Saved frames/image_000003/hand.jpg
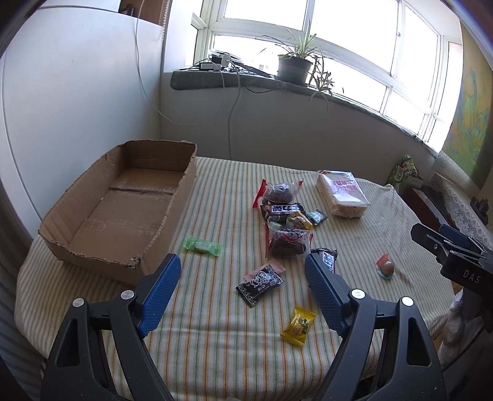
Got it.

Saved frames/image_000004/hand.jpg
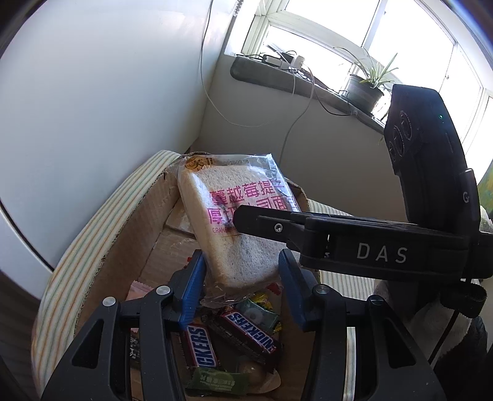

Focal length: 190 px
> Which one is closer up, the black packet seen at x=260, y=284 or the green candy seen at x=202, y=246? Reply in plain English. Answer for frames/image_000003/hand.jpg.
Of the black packet seen at x=260, y=284 and the green candy seen at x=202, y=246, the camera is closer to the black packet.
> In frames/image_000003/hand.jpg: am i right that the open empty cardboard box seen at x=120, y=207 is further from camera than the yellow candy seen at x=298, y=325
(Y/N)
Y
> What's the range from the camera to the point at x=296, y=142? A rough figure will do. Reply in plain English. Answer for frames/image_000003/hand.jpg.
The estimated depth of the point at x=296, y=142 from the camera is 729 millimeters.
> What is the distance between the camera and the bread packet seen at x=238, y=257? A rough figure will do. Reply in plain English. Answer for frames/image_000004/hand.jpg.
The range from the camera to the bread packet seen at x=238, y=257 is 107 millimeters.
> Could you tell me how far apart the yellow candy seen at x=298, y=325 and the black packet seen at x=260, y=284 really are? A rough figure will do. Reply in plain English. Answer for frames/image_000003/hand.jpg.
distance from the yellow candy seen at x=298, y=325 to the black packet seen at x=260, y=284 is roughly 64 millimeters
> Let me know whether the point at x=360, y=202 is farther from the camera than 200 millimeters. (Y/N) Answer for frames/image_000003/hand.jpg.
Y
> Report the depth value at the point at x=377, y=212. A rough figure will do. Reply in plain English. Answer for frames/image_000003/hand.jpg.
The z-distance from the camera to the point at x=377, y=212 is 359 millimeters.
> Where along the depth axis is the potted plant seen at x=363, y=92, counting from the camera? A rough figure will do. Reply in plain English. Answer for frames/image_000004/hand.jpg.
The potted plant seen at x=363, y=92 has a depth from the camera of 466 millimeters.
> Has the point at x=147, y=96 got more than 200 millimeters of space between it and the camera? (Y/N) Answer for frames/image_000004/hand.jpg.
Y
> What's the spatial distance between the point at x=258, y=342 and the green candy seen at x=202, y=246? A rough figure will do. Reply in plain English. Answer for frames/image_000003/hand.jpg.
The vector from the point at x=258, y=342 to the green candy seen at x=202, y=246 has a length of 133 millimeters.
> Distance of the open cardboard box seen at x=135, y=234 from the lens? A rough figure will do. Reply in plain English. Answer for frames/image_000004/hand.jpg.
Seen from the camera, the open cardboard box seen at x=135, y=234 lies at a depth of 155 millimeters.
